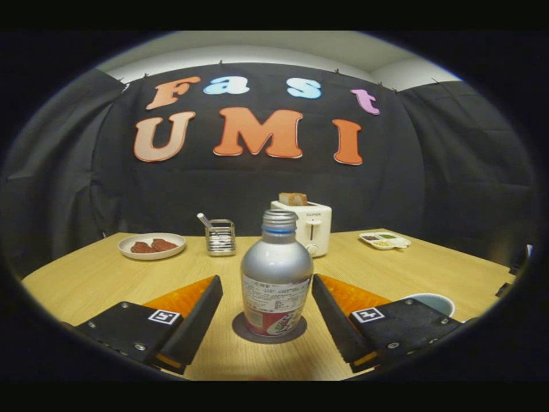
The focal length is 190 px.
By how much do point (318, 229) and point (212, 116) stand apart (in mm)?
686

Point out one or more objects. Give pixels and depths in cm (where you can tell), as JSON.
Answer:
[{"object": "light wooden worktop", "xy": [84, 281]}, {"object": "white plate", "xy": [151, 245], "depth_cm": 45.6}, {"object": "silver aluminium bottle", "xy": [276, 274], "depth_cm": 15.0}, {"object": "small wire holder", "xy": [221, 236]}, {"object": "small divided white dish", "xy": [385, 240], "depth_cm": 53.5}, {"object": "pale cup", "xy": [433, 302]}]

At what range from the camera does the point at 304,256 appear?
0.541ft

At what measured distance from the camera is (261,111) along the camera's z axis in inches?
28.77

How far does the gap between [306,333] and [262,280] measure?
138 mm

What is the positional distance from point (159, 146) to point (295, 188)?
0.65m

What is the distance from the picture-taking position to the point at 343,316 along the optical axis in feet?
0.27

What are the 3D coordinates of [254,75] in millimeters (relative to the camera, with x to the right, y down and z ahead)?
(-80, -742, 707)

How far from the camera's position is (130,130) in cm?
64.5

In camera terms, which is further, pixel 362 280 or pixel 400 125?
pixel 400 125

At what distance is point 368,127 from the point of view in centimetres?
79.4

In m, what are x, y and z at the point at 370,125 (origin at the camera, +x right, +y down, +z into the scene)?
(0.500, -0.478, 0.794)

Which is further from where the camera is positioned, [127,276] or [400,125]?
[400,125]

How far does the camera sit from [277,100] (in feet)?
2.41

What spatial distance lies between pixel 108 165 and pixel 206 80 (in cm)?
69.2

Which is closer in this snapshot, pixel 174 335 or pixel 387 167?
pixel 174 335

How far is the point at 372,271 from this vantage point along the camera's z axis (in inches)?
14.77

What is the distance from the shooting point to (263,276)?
0.497 feet
